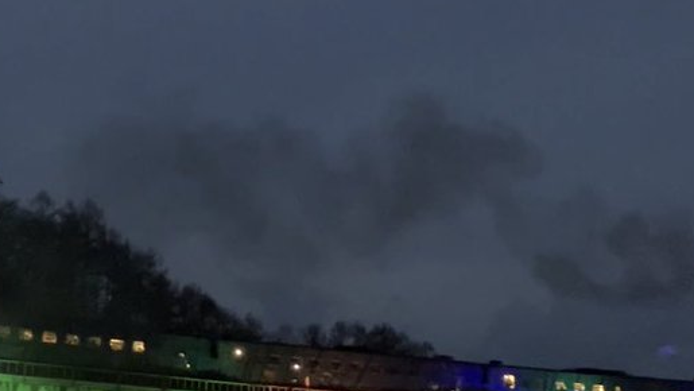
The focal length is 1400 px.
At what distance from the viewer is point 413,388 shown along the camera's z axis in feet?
220

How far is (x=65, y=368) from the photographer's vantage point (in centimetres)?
5046

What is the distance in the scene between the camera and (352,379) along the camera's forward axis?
6674cm

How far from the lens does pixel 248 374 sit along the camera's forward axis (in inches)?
2473

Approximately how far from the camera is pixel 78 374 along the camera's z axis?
167ft

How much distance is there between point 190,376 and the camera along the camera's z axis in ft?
179

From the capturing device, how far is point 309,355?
215 ft

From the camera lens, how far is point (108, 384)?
51.1m

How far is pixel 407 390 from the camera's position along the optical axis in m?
64.6
